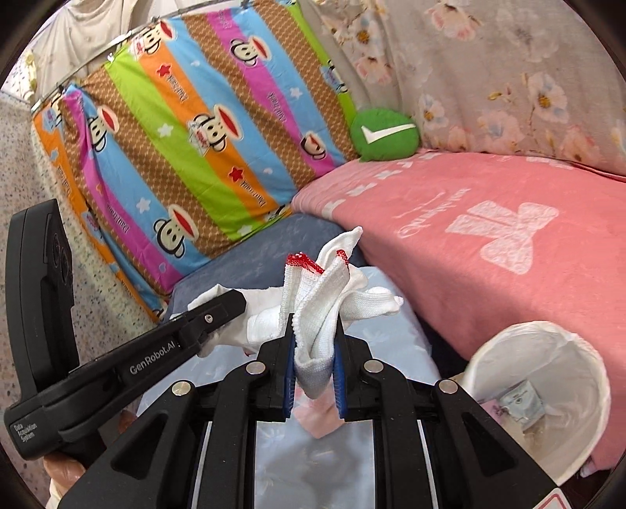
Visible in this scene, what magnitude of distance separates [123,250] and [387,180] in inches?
43.47

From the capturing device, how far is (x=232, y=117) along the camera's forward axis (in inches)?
32.82

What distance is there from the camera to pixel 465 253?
39.0 cm

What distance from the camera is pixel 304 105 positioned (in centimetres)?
97.0

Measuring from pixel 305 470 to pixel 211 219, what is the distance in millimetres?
971

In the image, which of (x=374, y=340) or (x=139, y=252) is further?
(x=139, y=252)

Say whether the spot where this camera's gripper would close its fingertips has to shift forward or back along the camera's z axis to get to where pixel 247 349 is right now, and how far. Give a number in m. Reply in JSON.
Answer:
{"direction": "forward", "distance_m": 0.033}

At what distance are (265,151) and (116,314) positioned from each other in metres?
0.95

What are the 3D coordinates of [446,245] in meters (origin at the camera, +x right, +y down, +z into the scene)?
(0.263, -0.036, 0.432)

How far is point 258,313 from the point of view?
16.8 centimetres

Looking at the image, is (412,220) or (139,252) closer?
(412,220)

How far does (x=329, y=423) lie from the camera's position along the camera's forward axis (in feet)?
0.94

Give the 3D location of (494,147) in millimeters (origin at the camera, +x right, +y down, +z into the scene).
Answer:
(731, -473, 698)

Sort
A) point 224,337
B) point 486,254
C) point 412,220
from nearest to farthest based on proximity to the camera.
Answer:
point 224,337
point 486,254
point 412,220

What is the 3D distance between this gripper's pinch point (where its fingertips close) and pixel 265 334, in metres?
0.04

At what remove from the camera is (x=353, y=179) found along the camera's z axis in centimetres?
100.1

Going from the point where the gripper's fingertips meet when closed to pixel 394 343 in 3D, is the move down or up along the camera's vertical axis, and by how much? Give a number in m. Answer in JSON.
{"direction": "down", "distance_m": 0.094}

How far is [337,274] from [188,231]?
3.278ft

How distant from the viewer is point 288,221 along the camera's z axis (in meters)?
1.08

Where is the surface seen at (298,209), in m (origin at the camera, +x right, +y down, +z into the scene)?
(-0.074, -0.250, 1.106)

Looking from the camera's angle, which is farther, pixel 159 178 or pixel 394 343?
pixel 159 178

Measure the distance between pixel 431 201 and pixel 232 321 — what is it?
629 millimetres

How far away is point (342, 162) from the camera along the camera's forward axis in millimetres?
1180

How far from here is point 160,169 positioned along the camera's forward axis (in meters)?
0.77

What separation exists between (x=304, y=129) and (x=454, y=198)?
763 millimetres

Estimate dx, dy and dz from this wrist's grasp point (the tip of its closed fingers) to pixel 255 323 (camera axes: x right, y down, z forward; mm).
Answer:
(-42, 5, 31)

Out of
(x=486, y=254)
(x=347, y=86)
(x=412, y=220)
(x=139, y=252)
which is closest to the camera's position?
(x=486, y=254)
